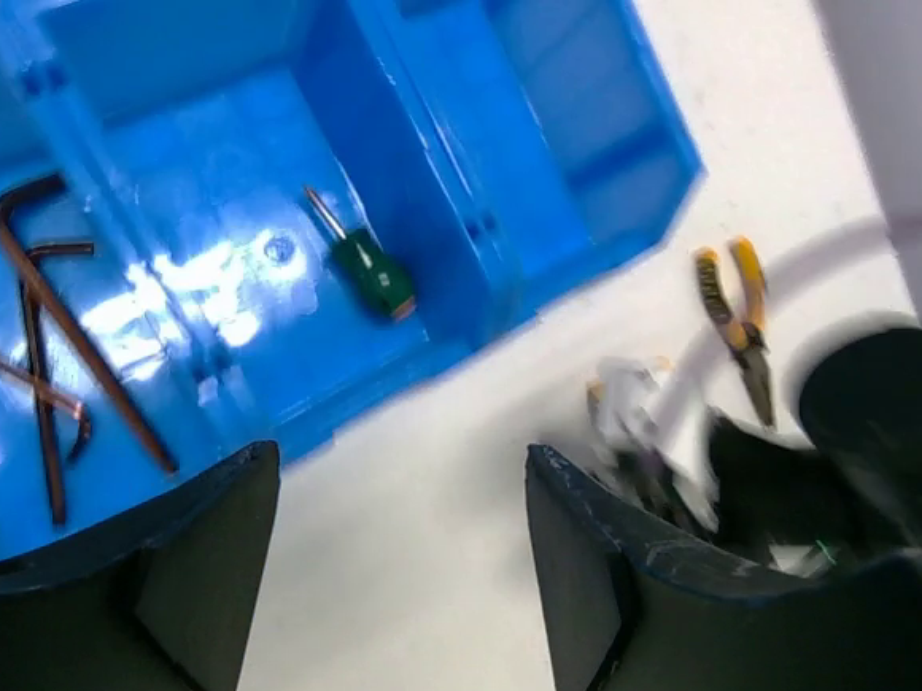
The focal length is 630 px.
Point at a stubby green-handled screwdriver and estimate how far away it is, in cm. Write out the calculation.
Position in the image: (382, 285)
Opposite edges: (314, 209), (409, 313)
Size in pixels = sqrt((409 - 314)^2 + (313 - 209)^2) = 141 px
True size: about 9.1 cm
Depth = focal length * true size / size in pixels = 630 * 9.1 / 141 = 40.7 cm
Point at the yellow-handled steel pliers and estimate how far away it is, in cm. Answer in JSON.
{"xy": [739, 332], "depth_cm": 51.5}
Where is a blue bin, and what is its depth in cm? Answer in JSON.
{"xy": [506, 142], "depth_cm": 44.8}
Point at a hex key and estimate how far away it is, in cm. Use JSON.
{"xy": [46, 186], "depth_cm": 34.1}
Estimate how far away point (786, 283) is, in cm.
54.7
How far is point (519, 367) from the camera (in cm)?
45.4
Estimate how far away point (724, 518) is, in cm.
30.9
